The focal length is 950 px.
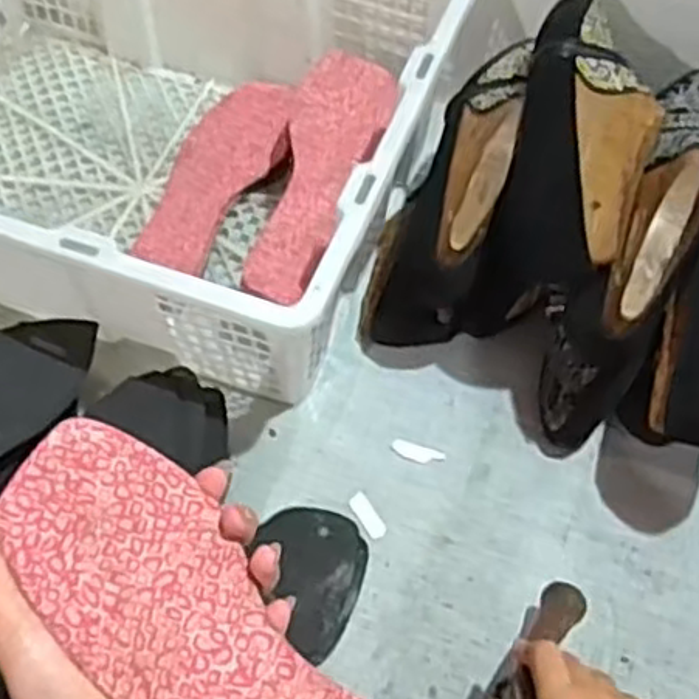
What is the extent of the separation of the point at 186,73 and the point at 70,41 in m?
0.123

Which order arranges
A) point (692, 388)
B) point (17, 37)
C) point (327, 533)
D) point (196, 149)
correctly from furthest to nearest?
point (17, 37) > point (196, 149) > point (327, 533) > point (692, 388)

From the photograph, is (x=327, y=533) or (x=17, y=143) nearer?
(x=327, y=533)

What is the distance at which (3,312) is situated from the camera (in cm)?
72.7

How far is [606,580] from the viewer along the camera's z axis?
2.091 ft

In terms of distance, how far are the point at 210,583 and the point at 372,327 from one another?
355 mm

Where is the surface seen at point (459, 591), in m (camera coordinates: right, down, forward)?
(0.075, 0.164, 0.634)

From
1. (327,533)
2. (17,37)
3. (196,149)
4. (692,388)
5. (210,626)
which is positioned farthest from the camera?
(17,37)

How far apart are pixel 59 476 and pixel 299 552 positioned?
27.2 cm

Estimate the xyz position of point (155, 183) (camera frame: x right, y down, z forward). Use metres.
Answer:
(-0.166, -0.142, 0.830)

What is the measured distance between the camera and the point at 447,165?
0.704 m

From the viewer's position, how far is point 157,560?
1.315 ft

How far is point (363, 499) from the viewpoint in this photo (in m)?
0.669

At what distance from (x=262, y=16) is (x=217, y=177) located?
0.147 metres

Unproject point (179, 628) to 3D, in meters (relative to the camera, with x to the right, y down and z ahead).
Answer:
(-0.071, 0.117, 0.395)

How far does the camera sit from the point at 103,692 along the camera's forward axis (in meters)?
0.379

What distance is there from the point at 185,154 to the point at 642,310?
0.435 m

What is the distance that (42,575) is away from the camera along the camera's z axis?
385 mm

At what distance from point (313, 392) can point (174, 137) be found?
0.290 m

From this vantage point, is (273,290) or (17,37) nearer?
(273,290)

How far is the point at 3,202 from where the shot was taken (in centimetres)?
82.6

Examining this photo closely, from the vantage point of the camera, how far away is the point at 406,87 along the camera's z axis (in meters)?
0.666

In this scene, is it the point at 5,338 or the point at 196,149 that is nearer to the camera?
the point at 5,338
